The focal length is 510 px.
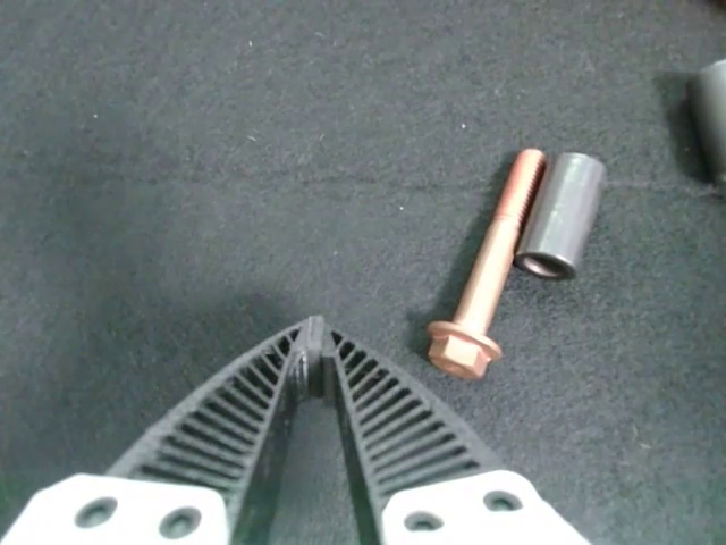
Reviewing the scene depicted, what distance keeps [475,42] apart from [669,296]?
0.106 metres

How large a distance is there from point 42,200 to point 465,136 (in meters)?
0.147

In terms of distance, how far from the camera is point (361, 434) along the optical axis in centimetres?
9.3

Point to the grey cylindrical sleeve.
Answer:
(559, 217)

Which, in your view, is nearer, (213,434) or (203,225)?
(213,434)

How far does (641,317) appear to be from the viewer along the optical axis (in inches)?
5.78

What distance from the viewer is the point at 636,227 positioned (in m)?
0.155

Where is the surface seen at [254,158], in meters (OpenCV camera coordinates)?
(-0.037, -0.040, 0.177)

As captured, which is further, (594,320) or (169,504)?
(594,320)

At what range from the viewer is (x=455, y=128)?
17.2 cm

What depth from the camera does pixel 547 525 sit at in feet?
0.235

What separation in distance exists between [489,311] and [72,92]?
0.564 feet

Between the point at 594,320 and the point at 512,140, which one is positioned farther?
the point at 512,140

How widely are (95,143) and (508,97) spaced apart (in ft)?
0.479

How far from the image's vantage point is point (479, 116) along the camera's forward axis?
0.173 m

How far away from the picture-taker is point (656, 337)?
0.145 metres

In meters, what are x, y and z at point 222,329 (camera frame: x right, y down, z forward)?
(-0.043, 0.017, 0.157)

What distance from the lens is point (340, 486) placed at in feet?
0.457
